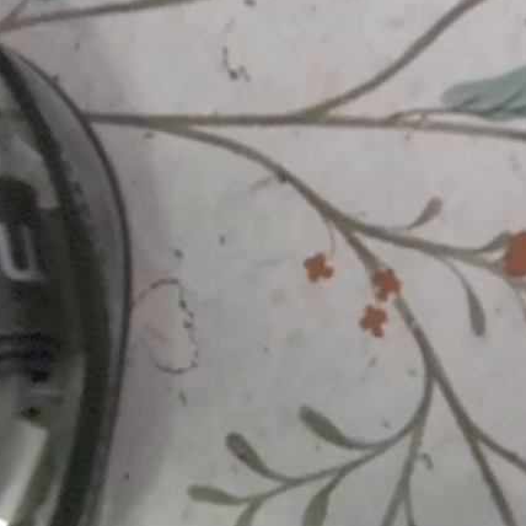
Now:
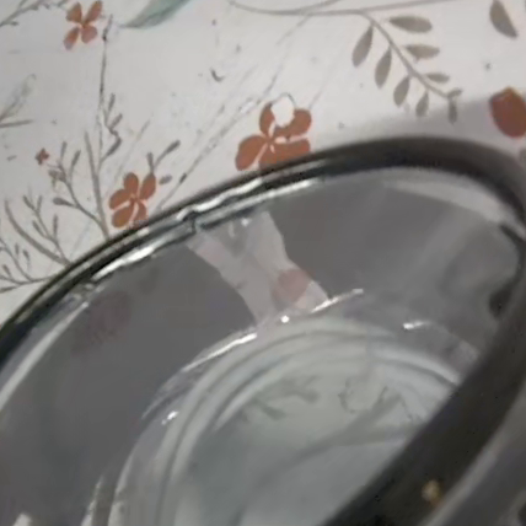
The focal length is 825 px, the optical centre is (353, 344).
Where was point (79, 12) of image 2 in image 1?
out of view
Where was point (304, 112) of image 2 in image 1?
out of view
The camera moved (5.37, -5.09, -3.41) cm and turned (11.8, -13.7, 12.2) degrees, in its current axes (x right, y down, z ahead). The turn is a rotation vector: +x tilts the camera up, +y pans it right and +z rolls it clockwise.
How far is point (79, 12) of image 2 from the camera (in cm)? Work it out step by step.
Match in image 1: out of view, so can't triangulate
Depth ~ 20.1 cm
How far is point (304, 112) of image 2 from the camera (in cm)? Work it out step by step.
Match in image 1: out of view, so can't triangulate
Depth ~ 16.5 cm
